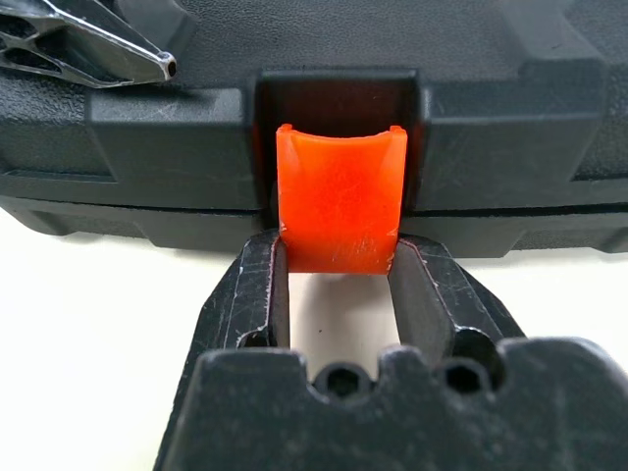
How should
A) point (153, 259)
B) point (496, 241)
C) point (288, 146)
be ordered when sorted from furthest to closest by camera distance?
1. point (153, 259)
2. point (496, 241)
3. point (288, 146)

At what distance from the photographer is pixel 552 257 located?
132 mm

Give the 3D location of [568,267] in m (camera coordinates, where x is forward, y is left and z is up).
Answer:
(0.131, -0.088, -0.012)

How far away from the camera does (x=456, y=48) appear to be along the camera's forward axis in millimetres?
88

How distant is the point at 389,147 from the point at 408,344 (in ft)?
0.14

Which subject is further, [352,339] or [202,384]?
[352,339]

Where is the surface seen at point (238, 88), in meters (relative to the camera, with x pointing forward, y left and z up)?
(0.082, 0.015, 0.031)

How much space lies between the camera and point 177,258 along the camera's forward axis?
0.450 ft

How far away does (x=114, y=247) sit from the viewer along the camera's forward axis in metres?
0.14

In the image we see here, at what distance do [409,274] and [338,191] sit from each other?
2.4 centimetres

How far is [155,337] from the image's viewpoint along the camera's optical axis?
121mm

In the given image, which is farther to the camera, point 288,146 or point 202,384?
point 288,146

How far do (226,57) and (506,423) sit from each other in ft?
0.29

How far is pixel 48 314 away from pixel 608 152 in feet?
0.53

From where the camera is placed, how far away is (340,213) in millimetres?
89

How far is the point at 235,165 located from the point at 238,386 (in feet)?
0.17

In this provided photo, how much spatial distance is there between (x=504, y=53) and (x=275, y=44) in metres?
0.05

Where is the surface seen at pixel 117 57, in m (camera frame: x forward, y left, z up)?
(0.073, 0.037, 0.033)

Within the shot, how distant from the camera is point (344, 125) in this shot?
0.09 m

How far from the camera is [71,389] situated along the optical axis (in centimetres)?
11.1

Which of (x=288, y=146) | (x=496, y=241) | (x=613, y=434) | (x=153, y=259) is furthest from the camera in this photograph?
(x=153, y=259)

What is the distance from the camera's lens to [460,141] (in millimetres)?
81

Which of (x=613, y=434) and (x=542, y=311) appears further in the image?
(x=542, y=311)
